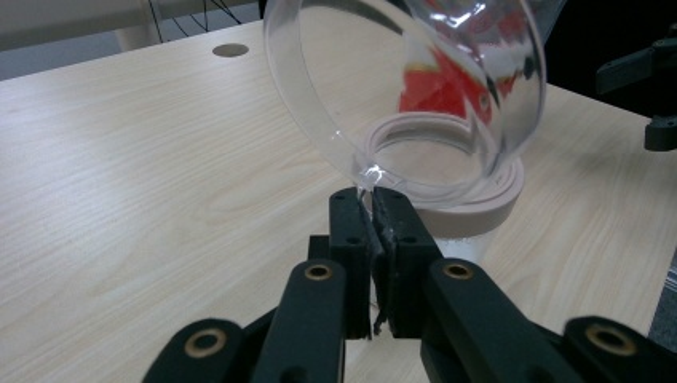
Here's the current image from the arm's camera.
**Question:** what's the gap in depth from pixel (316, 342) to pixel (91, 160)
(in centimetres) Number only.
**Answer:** 24.2

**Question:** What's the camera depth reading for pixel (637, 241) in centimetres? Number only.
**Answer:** 25.6

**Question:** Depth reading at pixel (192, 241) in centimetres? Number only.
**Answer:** 23.8

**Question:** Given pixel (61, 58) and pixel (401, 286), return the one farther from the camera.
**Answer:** pixel (61, 58)

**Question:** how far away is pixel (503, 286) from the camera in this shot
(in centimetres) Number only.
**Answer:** 22.2

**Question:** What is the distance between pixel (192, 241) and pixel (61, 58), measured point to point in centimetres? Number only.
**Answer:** 155.9

